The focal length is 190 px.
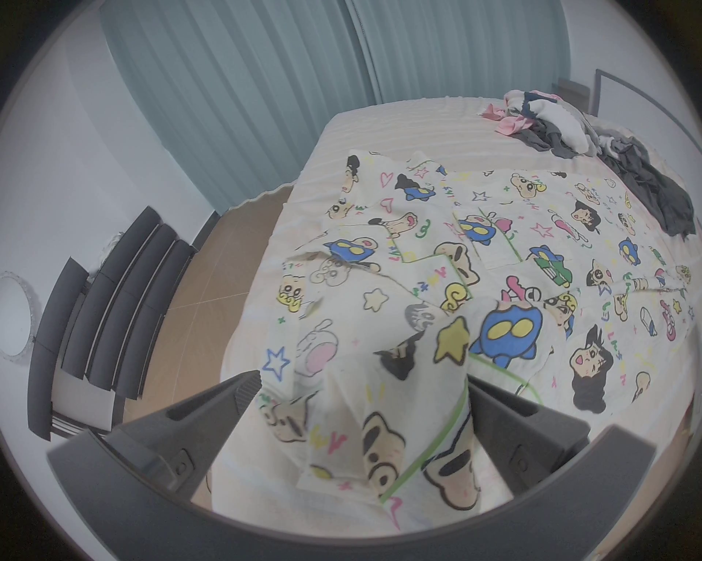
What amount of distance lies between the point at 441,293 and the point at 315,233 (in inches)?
6.95

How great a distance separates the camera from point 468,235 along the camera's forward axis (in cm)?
16.9

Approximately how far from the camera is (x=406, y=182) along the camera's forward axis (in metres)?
0.223

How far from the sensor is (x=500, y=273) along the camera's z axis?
0.452 feet

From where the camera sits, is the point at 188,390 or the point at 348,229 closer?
the point at 348,229

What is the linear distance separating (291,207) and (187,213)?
165.1 cm

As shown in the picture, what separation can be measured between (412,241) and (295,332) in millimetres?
148

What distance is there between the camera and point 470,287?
0.134 meters

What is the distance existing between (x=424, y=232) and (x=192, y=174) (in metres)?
1.992

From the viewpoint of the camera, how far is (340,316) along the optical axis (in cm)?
16.3

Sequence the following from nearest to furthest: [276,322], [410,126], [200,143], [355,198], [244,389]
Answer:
1. [244,389]
2. [276,322]
3. [355,198]
4. [410,126]
5. [200,143]

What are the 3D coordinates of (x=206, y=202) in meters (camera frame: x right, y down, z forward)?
(-1.367, -0.739, 1.463)

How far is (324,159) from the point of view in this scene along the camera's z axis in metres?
0.433

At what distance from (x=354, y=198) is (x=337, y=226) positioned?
0.055m

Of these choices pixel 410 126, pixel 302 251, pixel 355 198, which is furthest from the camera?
pixel 410 126

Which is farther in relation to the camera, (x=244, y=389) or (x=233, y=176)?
(x=233, y=176)

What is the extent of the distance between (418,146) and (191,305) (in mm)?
1354

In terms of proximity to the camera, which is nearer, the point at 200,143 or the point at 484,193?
the point at 484,193

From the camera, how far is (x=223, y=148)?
3.670 ft

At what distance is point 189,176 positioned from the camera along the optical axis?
4.022 feet

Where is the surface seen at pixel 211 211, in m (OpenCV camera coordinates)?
(-1.336, -0.664, 1.520)

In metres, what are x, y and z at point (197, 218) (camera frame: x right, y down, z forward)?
(-1.360, -0.554, 1.361)

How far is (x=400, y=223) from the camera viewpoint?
21.4 cm
